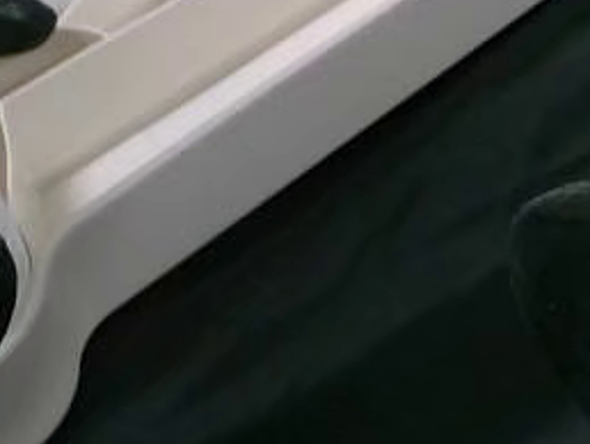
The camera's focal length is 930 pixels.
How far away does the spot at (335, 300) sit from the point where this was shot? Estimated at 8.0 in.
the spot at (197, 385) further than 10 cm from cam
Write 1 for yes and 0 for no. 1
